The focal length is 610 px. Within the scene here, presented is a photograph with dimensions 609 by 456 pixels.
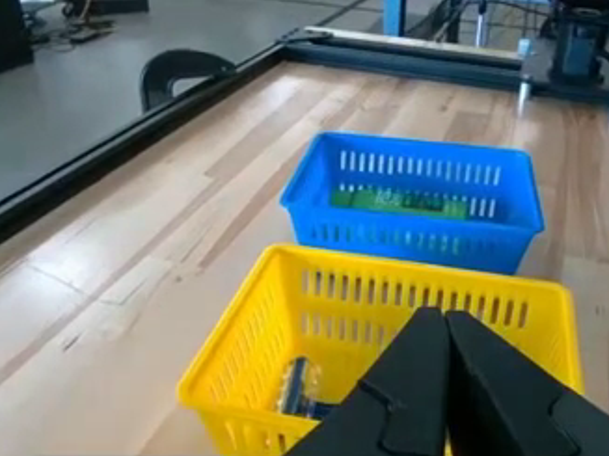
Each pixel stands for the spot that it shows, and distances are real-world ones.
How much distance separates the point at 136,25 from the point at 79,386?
4.45m

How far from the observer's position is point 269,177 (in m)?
0.53

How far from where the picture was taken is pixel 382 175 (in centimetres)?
45.1

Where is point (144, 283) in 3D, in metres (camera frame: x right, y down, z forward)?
(-0.099, 0.036, 0.399)

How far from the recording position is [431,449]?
59mm

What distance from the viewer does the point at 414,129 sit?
62.3 centimetres

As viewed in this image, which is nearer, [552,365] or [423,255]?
[552,365]

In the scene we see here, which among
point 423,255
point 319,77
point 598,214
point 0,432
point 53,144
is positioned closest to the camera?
point 0,432

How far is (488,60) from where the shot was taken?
78.2 centimetres

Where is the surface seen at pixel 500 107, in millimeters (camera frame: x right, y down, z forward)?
(228, -141, 681)

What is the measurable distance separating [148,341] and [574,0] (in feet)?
1.85

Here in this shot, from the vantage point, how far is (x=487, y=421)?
0.07 m

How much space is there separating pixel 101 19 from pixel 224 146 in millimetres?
4156

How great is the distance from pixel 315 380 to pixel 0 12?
3.76m

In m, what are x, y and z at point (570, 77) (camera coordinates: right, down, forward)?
(0.317, -0.180, 0.685)

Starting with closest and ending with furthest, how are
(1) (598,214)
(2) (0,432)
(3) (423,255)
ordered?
(2) (0,432) → (3) (423,255) → (1) (598,214)

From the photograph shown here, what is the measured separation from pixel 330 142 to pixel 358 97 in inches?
10.66

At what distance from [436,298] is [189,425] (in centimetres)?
13.7

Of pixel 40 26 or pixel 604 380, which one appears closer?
pixel 604 380

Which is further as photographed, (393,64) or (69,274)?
(393,64)

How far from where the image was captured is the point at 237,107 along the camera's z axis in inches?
26.57

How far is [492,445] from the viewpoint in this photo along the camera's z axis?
0.07 meters

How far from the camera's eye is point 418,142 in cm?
43.7
